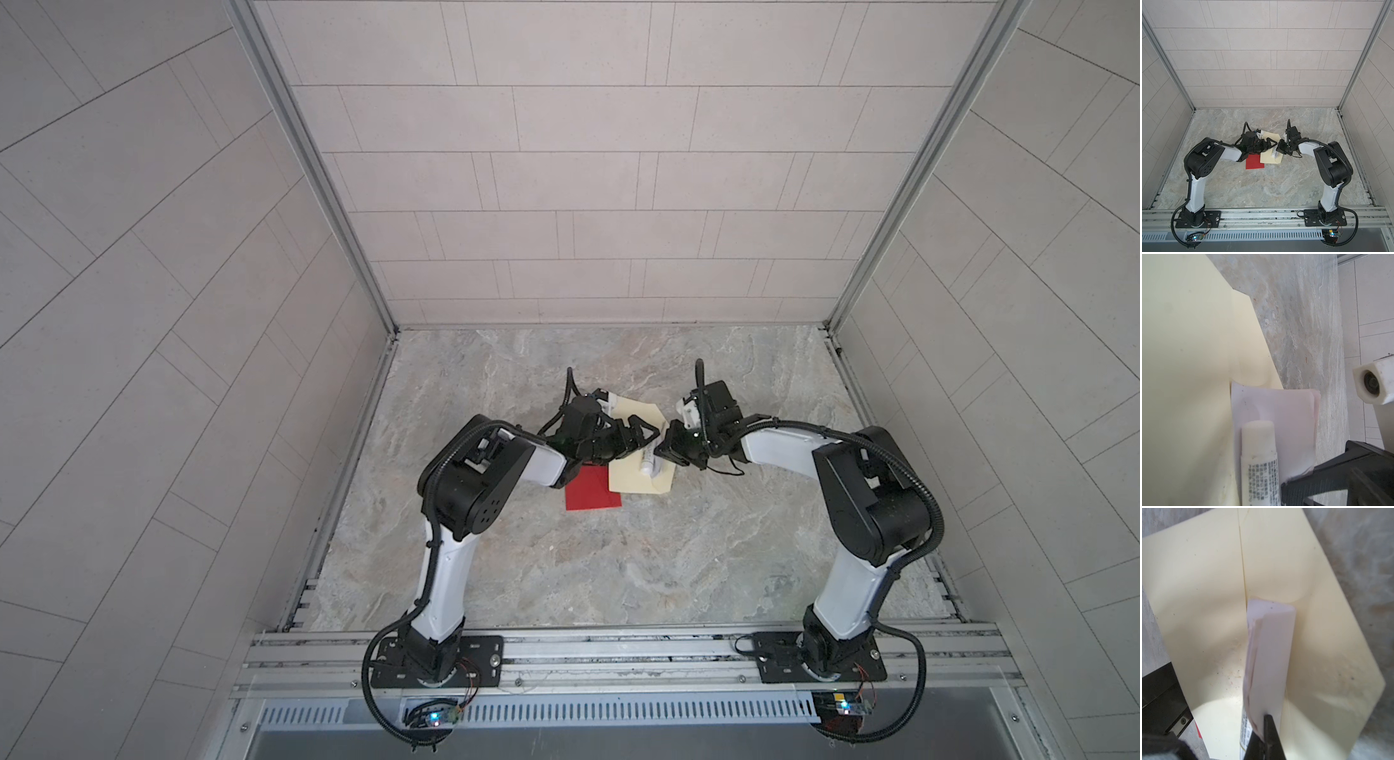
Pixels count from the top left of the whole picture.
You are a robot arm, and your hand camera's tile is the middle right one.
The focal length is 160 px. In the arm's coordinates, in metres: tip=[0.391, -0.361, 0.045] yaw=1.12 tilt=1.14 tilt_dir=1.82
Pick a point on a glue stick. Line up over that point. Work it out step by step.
Glue stick: at (1258, 466)
Going straight down, the gripper lands at: (1251, 469)
Error right in the image ≈ 0.004 m
Error up in the image ≈ 0.002 m
Image right, in the arm's axes = (cos(yaw), sin(yaw)) = (cos(1.12), sin(1.12)) = (0.436, 0.900)
Image up, in the arm's axes = (-sin(yaw), cos(yaw)) = (-0.900, 0.436)
Move = error right * image right + error up * image up = 0.004 * (0.436, 0.900) + 0.002 * (-0.900, 0.436) = (0.000, 0.004) m
Goal = tip + move = (0.391, -0.361) + (0.000, 0.004) = (0.391, -0.357) m
Length of the move = sqrt(0.000^2 + 0.004^2) = 0.004 m
Lined up already (within 0.02 m)? 0.004 < 0.02, so yes
